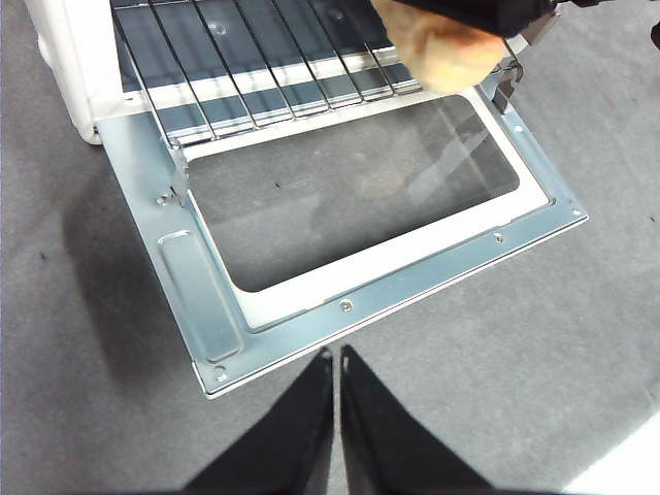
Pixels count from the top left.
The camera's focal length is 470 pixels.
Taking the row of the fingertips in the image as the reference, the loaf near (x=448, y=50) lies above it.
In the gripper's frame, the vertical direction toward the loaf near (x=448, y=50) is up.
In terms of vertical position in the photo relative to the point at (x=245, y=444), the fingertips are further up.
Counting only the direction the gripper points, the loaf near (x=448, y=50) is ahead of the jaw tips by 15 cm.
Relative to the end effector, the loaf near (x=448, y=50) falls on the right.
